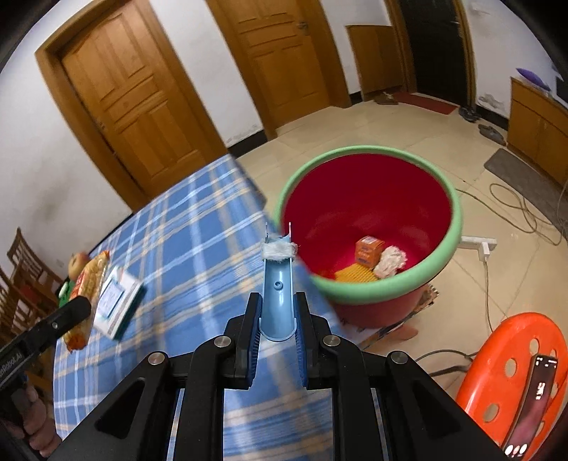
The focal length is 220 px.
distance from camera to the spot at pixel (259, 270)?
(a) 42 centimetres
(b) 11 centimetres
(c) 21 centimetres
c
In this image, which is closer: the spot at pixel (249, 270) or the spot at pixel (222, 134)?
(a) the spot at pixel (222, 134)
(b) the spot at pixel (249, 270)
b
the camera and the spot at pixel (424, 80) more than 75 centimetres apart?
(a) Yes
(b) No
a
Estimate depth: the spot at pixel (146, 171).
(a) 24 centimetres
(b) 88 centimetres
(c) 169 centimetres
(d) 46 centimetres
c
